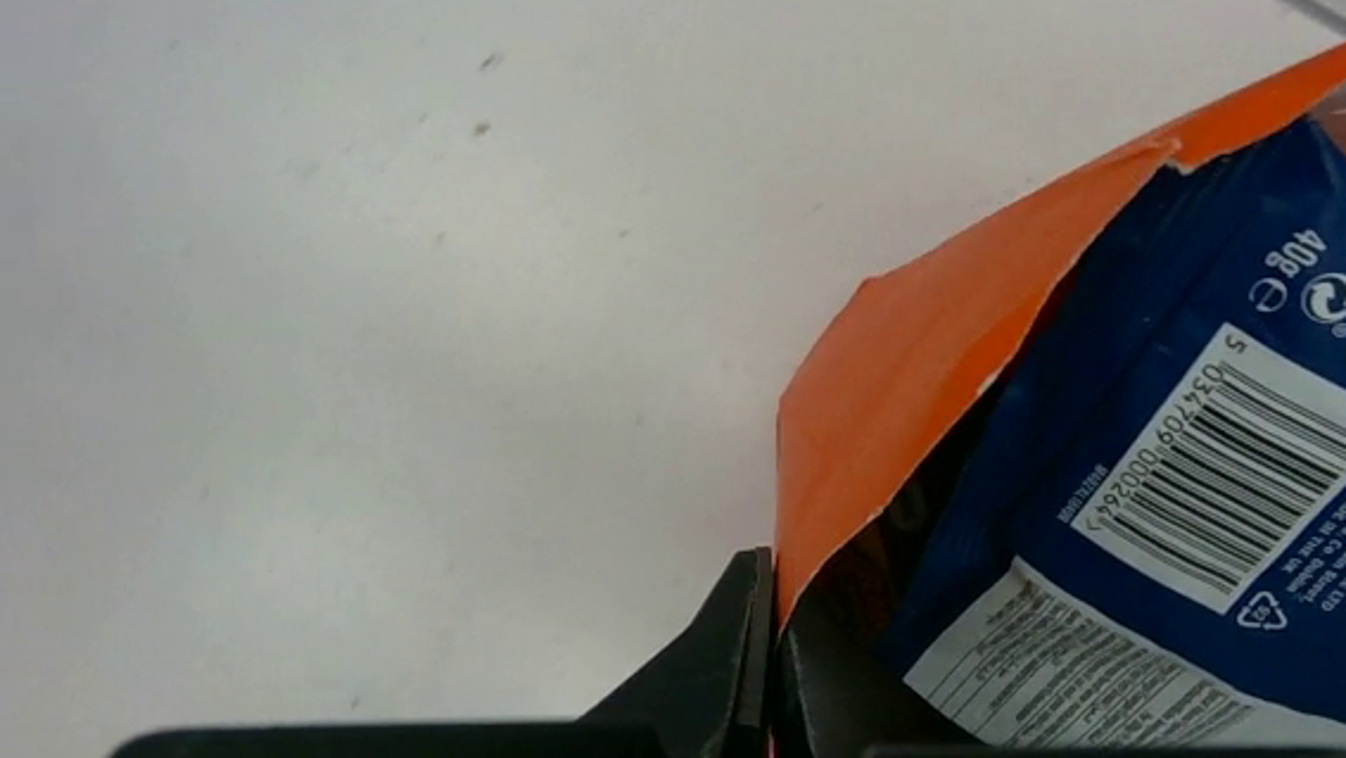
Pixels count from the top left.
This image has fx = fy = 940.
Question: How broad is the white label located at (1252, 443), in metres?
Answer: 0.039 m.

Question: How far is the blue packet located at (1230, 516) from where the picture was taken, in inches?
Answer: 5.5 in.

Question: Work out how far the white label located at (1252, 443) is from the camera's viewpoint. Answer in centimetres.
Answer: 13.9 cm.

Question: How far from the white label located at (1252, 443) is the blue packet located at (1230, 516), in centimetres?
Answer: 1.2 cm.

